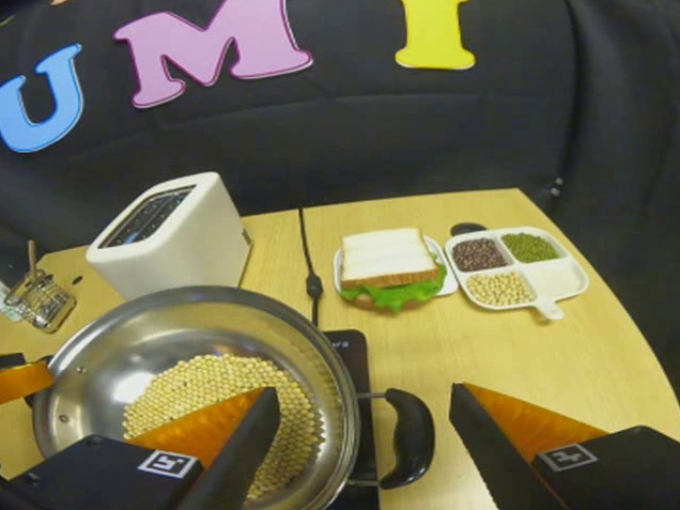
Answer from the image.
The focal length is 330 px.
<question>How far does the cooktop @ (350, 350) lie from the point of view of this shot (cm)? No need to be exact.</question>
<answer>25</answer>
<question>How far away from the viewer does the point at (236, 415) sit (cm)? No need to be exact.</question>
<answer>11</answer>
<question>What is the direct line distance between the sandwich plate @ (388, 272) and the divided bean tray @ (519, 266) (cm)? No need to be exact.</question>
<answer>16</answer>
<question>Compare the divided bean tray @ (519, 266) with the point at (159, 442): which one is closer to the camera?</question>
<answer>point at (159, 442)</answer>
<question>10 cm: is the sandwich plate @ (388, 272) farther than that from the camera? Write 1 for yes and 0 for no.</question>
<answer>1</answer>
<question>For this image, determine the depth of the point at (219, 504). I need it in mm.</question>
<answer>58</answer>
